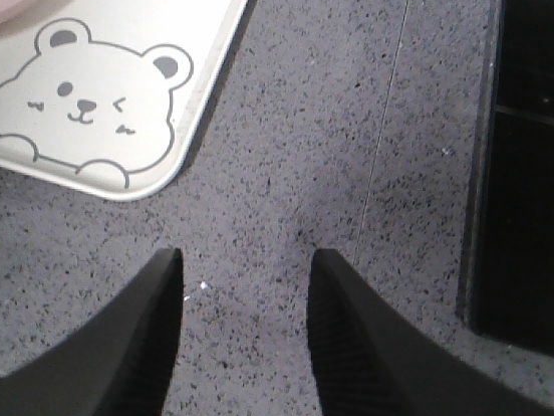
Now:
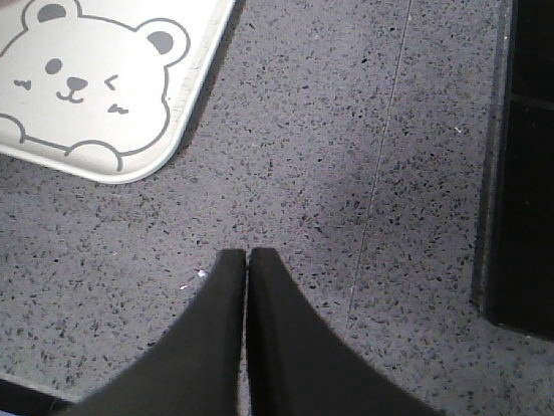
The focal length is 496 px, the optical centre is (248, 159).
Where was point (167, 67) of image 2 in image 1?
[171, 91]
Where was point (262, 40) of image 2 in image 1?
[261, 65]
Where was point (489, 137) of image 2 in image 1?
[474, 158]
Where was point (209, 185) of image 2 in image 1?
[211, 202]
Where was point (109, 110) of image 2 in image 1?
[117, 130]
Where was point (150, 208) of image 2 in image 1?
[155, 223]
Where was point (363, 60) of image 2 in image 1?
[356, 85]
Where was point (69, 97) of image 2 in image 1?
[80, 119]
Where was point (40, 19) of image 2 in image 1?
[52, 44]
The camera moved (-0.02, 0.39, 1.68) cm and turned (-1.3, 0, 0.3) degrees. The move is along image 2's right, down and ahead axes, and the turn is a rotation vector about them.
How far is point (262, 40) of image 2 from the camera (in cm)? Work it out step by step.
Match in image 1: (261, 65)
Lens distortion: small
With the camera's turn undone = (261, 65) rotated by (1.3, 0, -0.3) degrees = (261, 53)
Shift in y = 53 − 40 = 13 px
Pixels from centre = 53 − 159 = -106 px
Depth = (focal length × move down − pixels from centre × move ahead) / shift = (496 × 0.39 − (-106) × 1.68) / 13 = (193.44 − (-178.08)) / 13 = 371.52 / 13 = 28.6 cm
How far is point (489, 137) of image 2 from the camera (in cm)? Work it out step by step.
Match in image 1: (474, 158)
Lens distortion: small
With the camera's turn undone = (474, 158) rotated by (1.3, 0, -0.3) degrees = (474, 146)
Shift in x = 474 − 489 = -15 px
Pixels from centre = 474 − 248 = 226 px
Depth = (focal length × move right − pixels from centre × move ahead) / shift = (496 × (-0.02) − 226 × 1.68) / (-15) = (-9.92 − 379.68) / (-15) = -389.6 / (-15) = 26.0 cm
